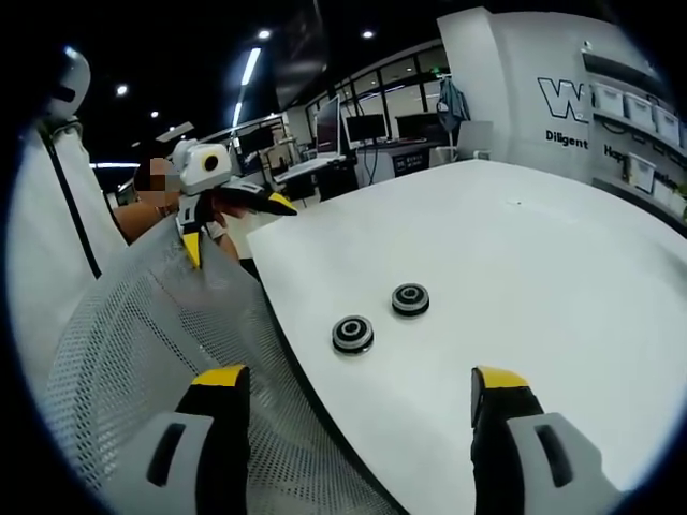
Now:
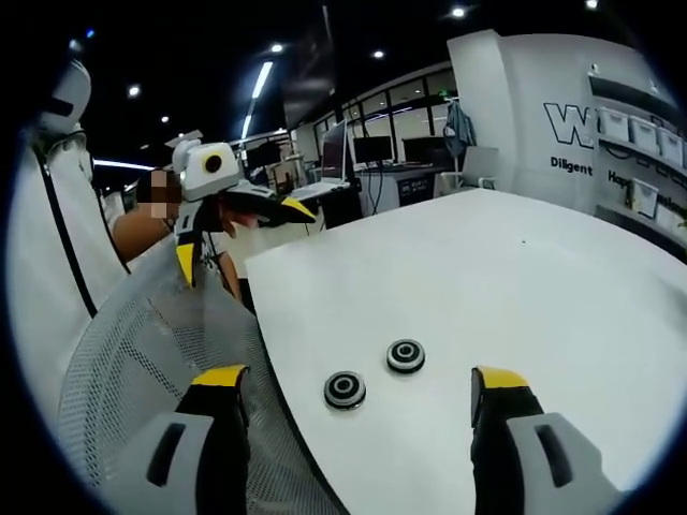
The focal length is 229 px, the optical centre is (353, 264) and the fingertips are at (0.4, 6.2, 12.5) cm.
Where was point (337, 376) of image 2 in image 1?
[344, 320]
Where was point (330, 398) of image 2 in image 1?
[337, 342]
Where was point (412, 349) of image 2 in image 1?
[416, 292]
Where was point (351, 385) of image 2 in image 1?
[358, 328]
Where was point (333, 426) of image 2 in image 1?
[342, 374]
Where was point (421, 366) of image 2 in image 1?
[426, 308]
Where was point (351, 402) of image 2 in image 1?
[359, 345]
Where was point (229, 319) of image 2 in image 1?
[233, 291]
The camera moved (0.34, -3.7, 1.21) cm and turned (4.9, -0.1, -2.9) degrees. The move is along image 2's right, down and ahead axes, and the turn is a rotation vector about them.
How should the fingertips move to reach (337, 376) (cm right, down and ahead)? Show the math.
In image 1: (344, 320)
Lens distortion: too large to triangulate
Depth by eye: about 21.8 cm
Right of the camera: about -1.6 cm
Down from the camera: about 11.6 cm
From the fingertips = (right, down, depth) - fingertips = (-1.6, 11.6, 21.8) - (0.4, 6.2, 12.5) = (-2.0, 5.4, 9.3) cm
If I closed now, would that point be between the fingertips? no
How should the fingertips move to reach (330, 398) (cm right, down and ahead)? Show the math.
In image 1: (337, 342)
Lens distortion: too large to triangulate
Depth by eye: about 19.7 cm
Right of the camera: about -2.3 cm
Down from the camera: about 13.2 cm
From the fingertips = (right, down, depth) - fingertips = (-2.3, 13.2, 19.7) - (0.4, 6.2, 12.5) = (-2.7, 7.0, 7.2) cm
If I closed now, would that point be between the fingertips? no
